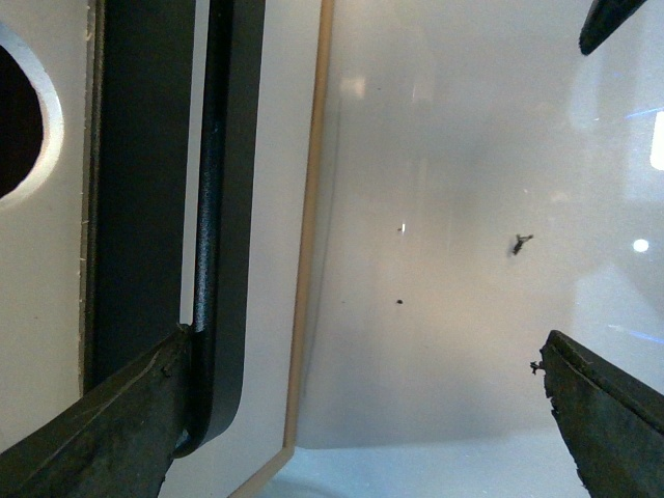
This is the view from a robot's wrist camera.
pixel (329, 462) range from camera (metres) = 0.267
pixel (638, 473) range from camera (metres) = 0.072
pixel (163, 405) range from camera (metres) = 0.081
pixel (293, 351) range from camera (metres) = 0.255
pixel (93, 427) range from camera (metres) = 0.067
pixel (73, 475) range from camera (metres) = 0.060
